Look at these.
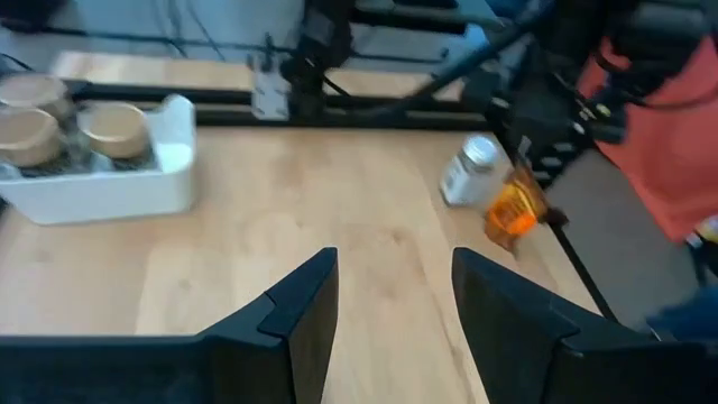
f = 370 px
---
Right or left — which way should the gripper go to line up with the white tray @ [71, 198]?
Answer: Left
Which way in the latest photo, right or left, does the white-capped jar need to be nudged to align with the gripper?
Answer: Left
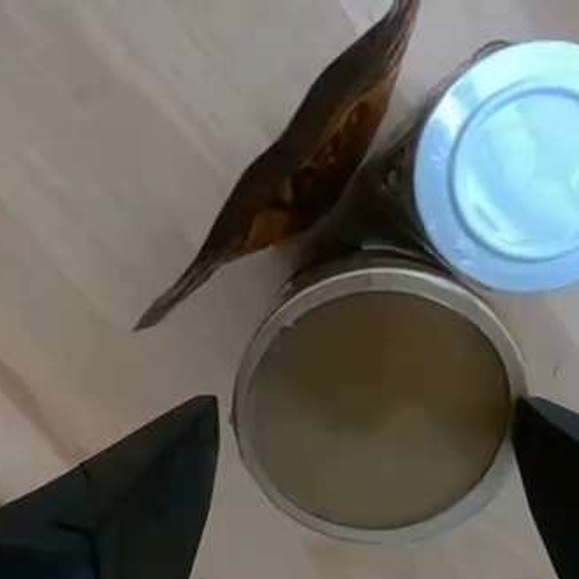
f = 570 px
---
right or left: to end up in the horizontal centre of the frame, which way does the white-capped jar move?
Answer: Left
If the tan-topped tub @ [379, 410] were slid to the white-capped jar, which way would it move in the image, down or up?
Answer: Up
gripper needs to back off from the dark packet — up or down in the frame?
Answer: Down
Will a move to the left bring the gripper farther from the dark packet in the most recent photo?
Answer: No
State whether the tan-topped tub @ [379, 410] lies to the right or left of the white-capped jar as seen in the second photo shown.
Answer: Left
